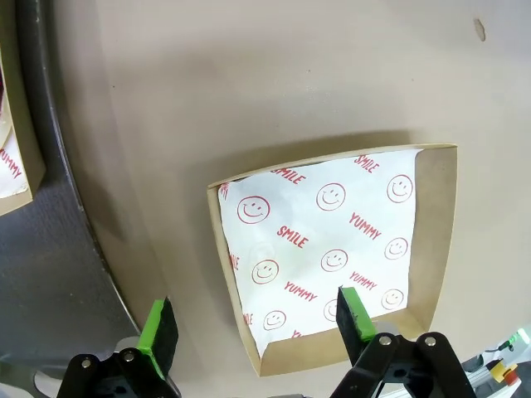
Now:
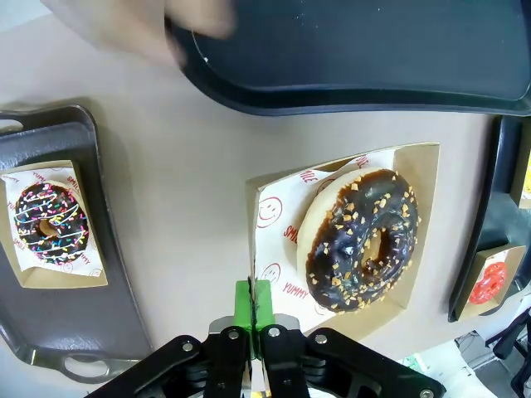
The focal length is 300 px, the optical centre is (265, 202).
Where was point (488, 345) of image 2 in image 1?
out of view
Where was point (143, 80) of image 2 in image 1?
out of view
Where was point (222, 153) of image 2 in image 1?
out of view
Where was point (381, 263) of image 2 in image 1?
out of view
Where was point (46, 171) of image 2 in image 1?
out of view
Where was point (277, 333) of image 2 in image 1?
on the gripper
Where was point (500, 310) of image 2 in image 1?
out of view
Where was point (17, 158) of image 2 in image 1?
out of view
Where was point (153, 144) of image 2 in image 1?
out of view
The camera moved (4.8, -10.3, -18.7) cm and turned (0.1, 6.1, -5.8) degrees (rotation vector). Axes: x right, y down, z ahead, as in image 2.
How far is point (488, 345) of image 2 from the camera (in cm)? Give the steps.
In image 1: out of view, so can't triangulate
Estimated depth ≈ 156.0 cm
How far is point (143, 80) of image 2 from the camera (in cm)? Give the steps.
In image 1: out of view, so can't triangulate
Estimated depth ≈ 25.4 cm
